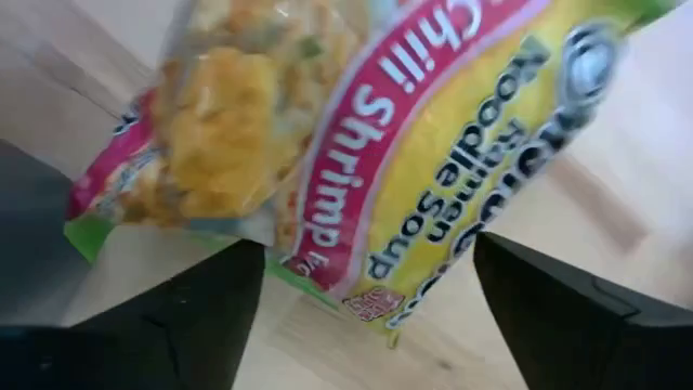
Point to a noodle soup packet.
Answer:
(433, 130)

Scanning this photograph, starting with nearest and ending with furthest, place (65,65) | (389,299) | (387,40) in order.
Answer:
(387,40), (389,299), (65,65)

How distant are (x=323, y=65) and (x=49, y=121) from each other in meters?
0.104

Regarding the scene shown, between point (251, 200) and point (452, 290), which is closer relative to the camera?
point (251, 200)

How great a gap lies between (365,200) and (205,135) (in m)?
0.035

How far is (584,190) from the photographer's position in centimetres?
14.4

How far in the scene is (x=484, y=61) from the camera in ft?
0.236

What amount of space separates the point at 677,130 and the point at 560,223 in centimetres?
6.3

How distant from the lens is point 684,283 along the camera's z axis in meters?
0.158

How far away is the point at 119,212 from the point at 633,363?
3.84 inches

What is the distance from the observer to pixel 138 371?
0.165ft

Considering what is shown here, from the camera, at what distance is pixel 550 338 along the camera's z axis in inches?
2.93

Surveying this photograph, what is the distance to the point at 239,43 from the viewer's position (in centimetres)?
6.5

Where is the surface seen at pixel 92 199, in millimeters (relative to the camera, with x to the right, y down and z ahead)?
(-53, 2, 74)

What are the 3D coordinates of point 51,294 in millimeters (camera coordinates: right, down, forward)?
(-101, 35, 120)

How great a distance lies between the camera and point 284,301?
0.134 m

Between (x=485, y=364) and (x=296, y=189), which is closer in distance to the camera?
(x=296, y=189)

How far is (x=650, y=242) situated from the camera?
152 millimetres
